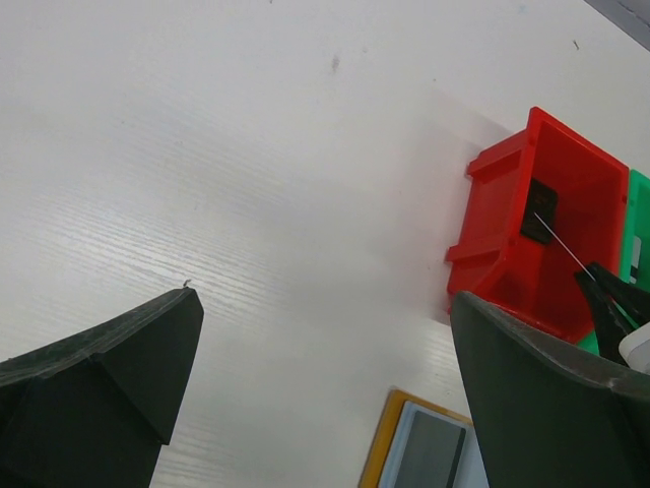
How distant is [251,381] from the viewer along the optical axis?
313 millimetres

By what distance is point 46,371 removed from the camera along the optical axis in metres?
0.08

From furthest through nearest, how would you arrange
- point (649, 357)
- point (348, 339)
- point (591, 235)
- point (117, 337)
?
point (591, 235) > point (348, 339) > point (649, 357) > point (117, 337)

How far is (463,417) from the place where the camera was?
371mm

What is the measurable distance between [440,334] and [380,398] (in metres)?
0.08

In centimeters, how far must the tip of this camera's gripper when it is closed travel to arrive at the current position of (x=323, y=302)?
19.6

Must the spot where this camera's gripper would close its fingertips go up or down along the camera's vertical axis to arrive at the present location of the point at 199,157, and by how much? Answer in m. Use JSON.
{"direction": "up", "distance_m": 0.082}

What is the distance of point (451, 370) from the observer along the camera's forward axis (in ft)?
1.23

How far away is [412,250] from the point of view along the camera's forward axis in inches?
15.00

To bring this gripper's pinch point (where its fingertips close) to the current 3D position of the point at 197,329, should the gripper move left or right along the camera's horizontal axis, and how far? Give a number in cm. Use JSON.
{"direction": "left", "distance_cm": 4.3}

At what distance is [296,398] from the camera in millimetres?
323

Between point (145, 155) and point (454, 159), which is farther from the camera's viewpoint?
point (454, 159)

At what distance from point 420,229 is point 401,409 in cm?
15.2

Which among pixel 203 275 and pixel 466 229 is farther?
pixel 466 229

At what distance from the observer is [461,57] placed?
0.44 meters

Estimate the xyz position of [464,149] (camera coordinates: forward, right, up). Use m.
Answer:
(0.422, 0.135, 0.091)

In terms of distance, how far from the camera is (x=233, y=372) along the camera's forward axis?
1.016 ft

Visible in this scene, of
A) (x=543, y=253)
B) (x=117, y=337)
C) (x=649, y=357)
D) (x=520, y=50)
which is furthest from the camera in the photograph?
(x=520, y=50)

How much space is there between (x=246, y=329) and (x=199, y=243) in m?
0.07

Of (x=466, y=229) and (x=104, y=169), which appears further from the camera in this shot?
(x=466, y=229)

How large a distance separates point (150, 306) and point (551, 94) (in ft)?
1.65

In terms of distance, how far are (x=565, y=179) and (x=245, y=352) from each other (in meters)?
0.34

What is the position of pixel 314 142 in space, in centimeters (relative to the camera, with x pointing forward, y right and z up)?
(36.4, -0.9, 8.3)

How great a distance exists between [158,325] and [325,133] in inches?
11.01

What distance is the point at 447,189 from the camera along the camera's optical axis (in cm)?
40.6

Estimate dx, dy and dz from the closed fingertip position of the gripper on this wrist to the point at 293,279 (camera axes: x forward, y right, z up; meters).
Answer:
(0.188, -0.024, -0.008)

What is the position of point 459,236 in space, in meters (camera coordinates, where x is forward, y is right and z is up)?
(0.402, 0.124, 0.007)
